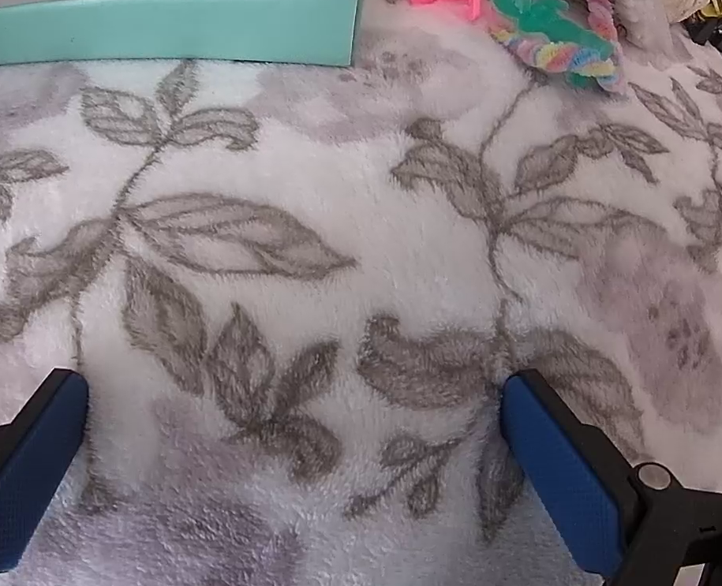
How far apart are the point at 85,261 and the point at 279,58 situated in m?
0.094

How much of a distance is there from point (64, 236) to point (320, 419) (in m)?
0.085

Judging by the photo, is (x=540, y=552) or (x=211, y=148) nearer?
(x=540, y=552)

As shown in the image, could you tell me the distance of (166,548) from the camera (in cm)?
8.8

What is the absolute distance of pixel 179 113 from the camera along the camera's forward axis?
13.9 centimetres

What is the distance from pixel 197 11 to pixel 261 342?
106 mm

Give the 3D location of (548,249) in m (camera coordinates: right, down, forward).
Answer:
(0.054, -0.011, 0.132)

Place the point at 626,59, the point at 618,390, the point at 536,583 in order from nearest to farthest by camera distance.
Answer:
1. the point at 536,583
2. the point at 618,390
3. the point at 626,59

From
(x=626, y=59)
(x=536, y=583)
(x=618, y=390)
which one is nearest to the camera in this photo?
(x=536, y=583)

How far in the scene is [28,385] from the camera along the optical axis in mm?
97

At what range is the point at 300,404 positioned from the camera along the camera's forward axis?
107mm

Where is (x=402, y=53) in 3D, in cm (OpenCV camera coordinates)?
(1.8, -8.7, 16.4)

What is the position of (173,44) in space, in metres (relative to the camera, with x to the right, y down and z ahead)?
(-0.063, -0.085, 0.142)

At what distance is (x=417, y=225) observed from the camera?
0.131 m

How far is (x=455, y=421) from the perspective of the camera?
109 millimetres

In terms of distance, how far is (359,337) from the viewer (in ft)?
0.378

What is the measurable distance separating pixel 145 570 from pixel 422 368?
78mm

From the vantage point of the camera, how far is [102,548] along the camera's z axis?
8.5 centimetres

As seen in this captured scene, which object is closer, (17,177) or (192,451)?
(192,451)

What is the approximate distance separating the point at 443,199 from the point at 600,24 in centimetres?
12.1

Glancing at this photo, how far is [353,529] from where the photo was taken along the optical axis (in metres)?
0.096

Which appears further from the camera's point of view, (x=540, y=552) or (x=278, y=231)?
(x=278, y=231)

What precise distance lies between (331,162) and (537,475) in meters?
0.100
